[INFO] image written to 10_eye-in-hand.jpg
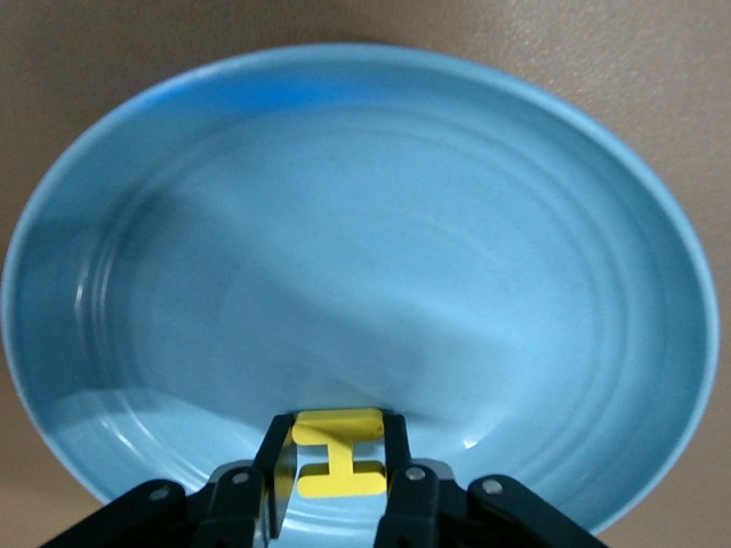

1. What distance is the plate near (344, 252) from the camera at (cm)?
About 12.5 cm.
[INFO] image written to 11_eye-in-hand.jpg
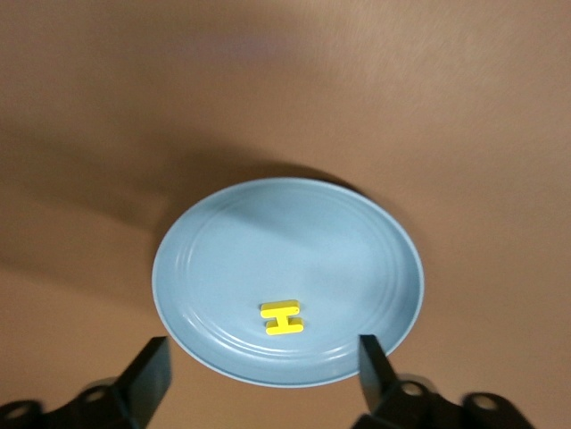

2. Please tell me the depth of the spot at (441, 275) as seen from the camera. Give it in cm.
About 26.7 cm.
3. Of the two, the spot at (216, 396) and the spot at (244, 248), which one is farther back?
The spot at (216, 396).
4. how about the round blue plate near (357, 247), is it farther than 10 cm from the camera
Yep.
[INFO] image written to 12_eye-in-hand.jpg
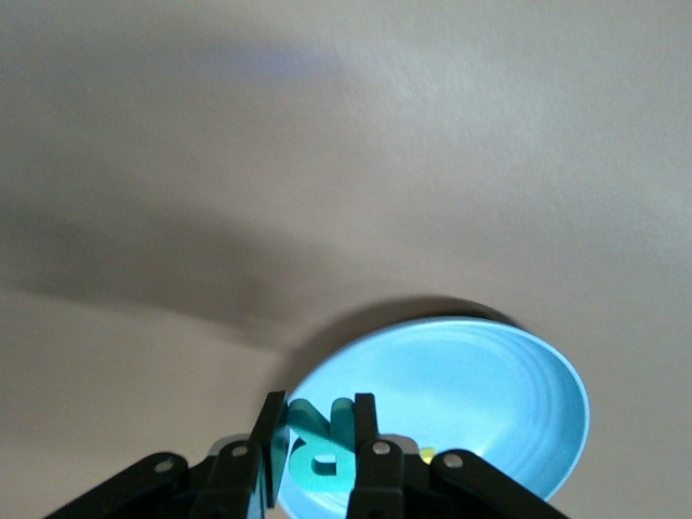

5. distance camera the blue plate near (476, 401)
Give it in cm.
About 26.5 cm.
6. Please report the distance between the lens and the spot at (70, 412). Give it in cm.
About 24.4 cm.
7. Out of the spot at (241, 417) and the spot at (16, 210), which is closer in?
The spot at (16, 210).
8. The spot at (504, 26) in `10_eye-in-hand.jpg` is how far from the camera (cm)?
About 10.1 cm.
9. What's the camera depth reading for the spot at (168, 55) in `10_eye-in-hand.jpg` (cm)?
About 10.6 cm.
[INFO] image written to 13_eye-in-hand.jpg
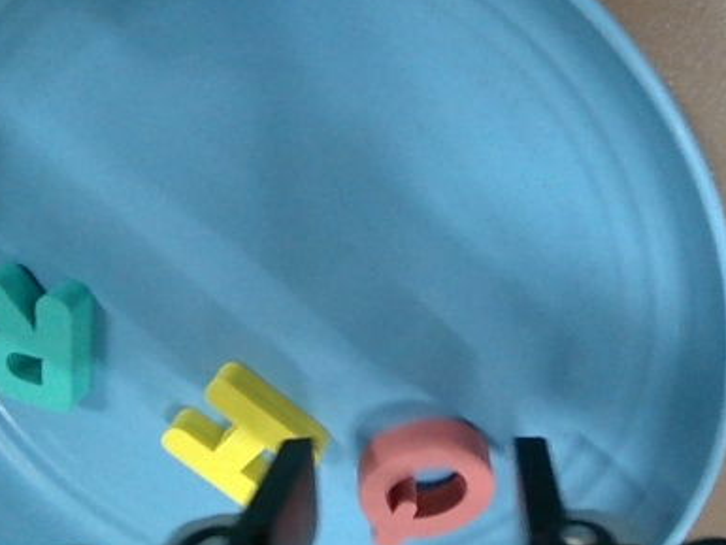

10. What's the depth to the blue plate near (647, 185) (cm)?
About 12.9 cm.
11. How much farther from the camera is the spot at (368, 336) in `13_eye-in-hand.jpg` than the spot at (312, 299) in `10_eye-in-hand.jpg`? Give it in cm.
3.3 cm.
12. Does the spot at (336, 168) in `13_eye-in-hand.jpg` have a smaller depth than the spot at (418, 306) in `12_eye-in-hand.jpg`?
Yep.
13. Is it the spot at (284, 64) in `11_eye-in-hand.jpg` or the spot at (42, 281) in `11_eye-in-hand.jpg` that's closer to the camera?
The spot at (284, 64) in `11_eye-in-hand.jpg`.
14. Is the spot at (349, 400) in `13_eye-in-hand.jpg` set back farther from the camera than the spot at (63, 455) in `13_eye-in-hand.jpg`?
Nope.
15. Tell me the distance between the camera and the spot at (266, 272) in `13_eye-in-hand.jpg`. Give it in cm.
About 16.5 cm.
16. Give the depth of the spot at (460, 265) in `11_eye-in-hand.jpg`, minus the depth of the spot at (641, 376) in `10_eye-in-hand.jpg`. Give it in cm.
13.5 cm.
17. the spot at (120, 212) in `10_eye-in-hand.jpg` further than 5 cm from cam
Yep.
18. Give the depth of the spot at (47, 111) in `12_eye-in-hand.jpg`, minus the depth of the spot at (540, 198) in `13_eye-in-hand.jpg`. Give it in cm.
3.9 cm.
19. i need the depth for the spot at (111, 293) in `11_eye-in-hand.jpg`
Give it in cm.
About 28.2 cm.
